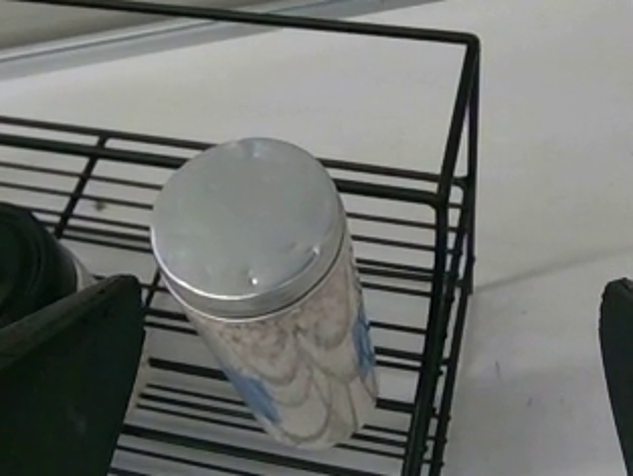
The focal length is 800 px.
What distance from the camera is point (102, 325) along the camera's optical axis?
13.6 centimetres

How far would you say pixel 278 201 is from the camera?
0.784ft

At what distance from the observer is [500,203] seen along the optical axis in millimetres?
557

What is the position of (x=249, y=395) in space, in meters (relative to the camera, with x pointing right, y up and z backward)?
(-0.024, -0.058, -0.300)

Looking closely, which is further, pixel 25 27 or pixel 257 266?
pixel 25 27

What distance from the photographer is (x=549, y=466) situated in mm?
465

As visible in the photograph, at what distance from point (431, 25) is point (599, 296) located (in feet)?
0.898

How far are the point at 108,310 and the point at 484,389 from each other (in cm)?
39.2

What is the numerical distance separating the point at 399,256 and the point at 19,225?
0.986ft

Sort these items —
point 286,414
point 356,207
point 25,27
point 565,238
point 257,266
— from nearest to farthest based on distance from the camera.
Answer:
point 257,266, point 286,414, point 565,238, point 356,207, point 25,27

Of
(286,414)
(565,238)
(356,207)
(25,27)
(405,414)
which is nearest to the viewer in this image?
(286,414)

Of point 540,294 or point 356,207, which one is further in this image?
point 356,207

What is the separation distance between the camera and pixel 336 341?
10.83 inches

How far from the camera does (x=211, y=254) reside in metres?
0.235

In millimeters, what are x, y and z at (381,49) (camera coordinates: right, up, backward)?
(54, 155, -646)

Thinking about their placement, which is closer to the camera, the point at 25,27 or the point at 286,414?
the point at 286,414

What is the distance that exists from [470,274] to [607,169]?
14.0 cm

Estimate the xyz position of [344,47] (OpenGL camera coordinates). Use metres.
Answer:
(0.024, 0.158, -0.653)

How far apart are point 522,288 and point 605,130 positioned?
0.147 m

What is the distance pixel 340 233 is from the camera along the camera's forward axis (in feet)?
0.792

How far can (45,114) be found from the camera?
66.3 cm

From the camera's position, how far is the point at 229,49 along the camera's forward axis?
0.670m

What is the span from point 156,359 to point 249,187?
31.6 cm
